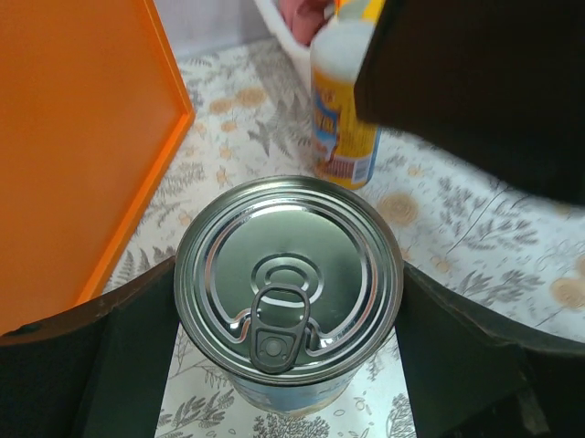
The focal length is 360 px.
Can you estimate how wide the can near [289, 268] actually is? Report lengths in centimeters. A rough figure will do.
Somewhere near 8 centimeters.
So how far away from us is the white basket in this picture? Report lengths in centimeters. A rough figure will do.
I'd estimate 32 centimeters.
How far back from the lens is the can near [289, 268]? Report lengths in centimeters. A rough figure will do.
About 13 centimeters from the camera.
